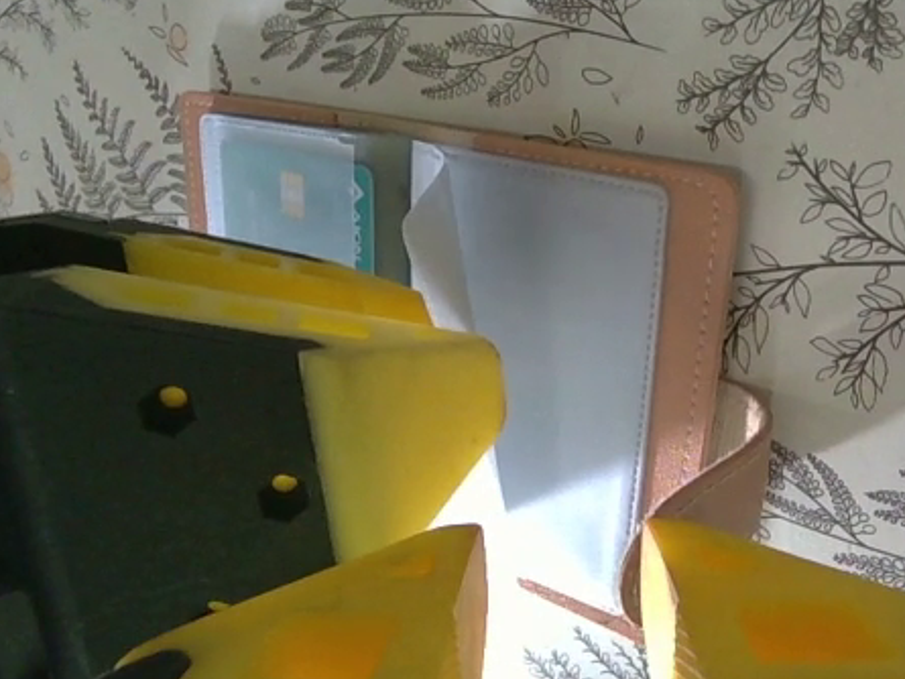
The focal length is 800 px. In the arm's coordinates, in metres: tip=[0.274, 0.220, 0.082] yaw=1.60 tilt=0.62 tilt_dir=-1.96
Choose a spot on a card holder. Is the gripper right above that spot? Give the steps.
Card holder: at (582, 259)
Going straight down, the gripper lands at: (755, 385)
Offset right in the image ≈ -0.032 m
Offset up in the image ≈ 0.022 m
Image right, in the arm's axes = (cos(yaw), sin(yaw)) = (cos(1.60), sin(1.60)) = (-0.029, 1.000)
Image up, in the arm's axes = (-sin(yaw), cos(yaw)) = (-1.000, -0.029)
Move = offset right × image right + offset up × image up = -0.032 × (-0.029, 1.000) + 0.022 × (-1.000, -0.029) = (-0.021, -0.033) m
New position = tip + move = (0.274, 0.220) + (-0.021, -0.033) = (0.253, 0.187) m
Distance to move = √((-0.021)² + (-0.033)²) = 0.039 m
Lined up (within 0.02 m)? 0.039 ≥ 0.02, so no
